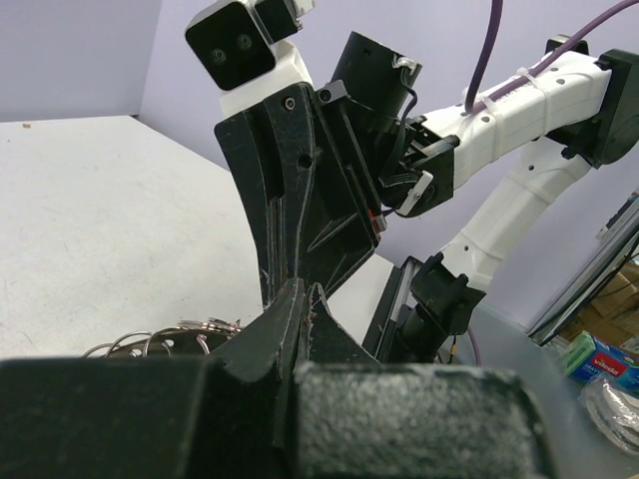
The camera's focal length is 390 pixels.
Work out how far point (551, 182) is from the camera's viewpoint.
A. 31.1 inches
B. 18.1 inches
B

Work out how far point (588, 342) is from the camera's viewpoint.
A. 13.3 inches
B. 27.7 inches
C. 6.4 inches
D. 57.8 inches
B

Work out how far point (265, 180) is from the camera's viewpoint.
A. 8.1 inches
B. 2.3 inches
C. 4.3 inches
A

